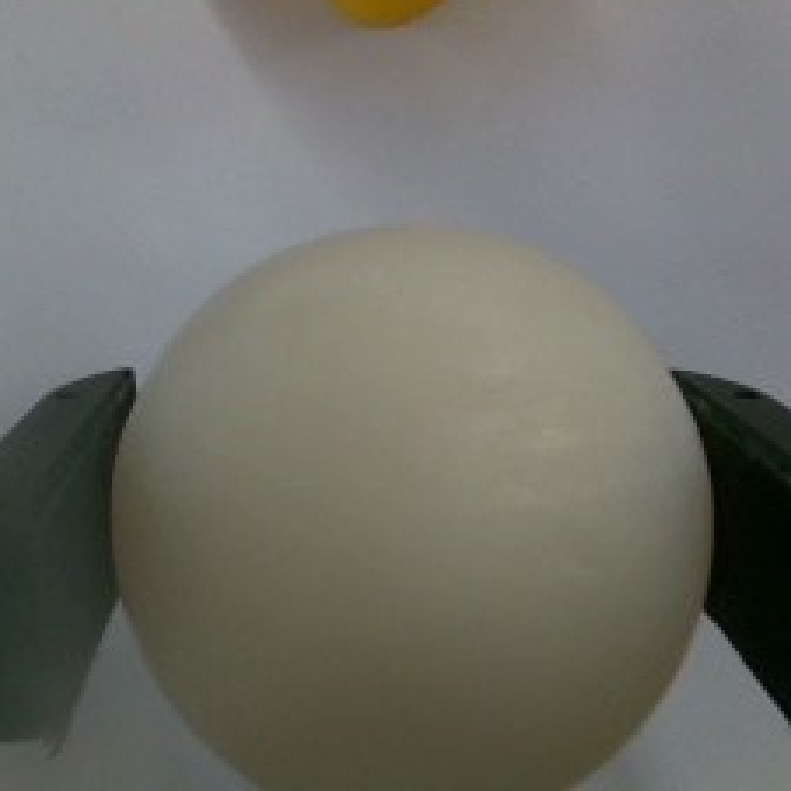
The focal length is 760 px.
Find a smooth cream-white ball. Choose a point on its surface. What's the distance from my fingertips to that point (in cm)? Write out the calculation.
Where the fingertips would meet: pixel (391, 414), depth ≈ 11.2 cm
Smooth cream-white ball: pixel (411, 519), depth ≈ 7.1 cm
Forward = object depth - fingertip depth = 7.1 - 11.2 = -4.1 cm
Right of the fingertips ≈ -0.1 cm
Down from the fingertips ≈ 0.7 cm
Distance = sqrt(forward^2 + right^2 + down^2) = sqrt((-4.1)^2 + (-0.1)^2 + 0.7^2) = 4.2 cm
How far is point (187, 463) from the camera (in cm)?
7.7
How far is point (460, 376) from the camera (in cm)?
7.4
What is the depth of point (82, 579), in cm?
7.7
